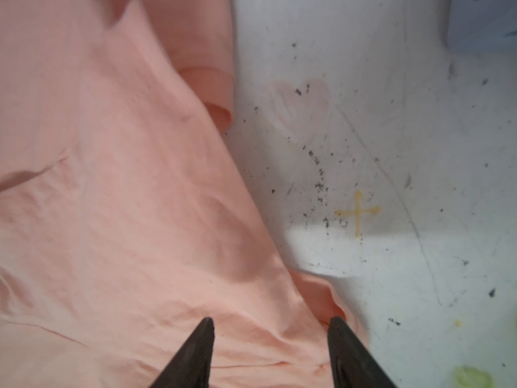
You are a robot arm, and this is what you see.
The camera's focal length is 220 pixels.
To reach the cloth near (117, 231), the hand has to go left.
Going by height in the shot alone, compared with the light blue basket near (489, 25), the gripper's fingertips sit lower.
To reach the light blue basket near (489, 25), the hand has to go right.
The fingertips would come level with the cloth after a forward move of 4.7 centimeters.
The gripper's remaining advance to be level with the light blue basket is 4.0 centimeters.
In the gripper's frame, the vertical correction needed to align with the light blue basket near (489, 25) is 10.7 centimeters up.
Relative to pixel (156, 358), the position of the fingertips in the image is higher.
